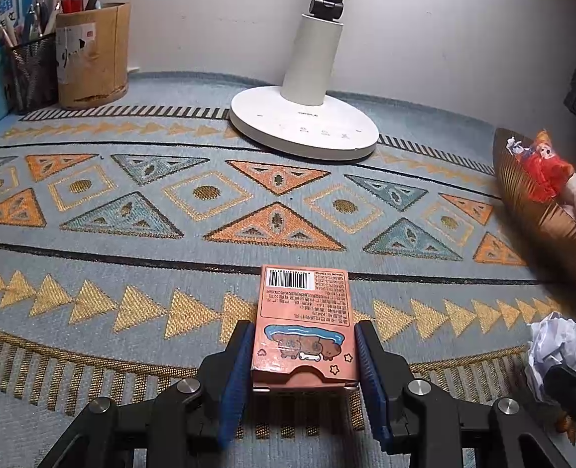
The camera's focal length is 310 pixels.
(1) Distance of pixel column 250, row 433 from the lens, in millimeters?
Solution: around 105 mm
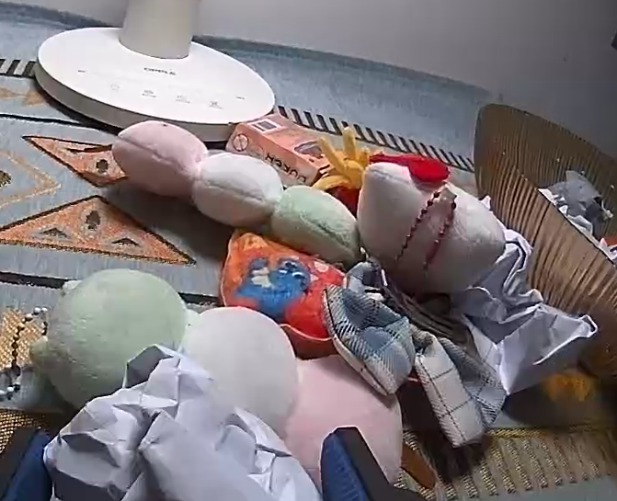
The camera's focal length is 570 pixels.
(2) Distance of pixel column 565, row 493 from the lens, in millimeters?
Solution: around 207 mm
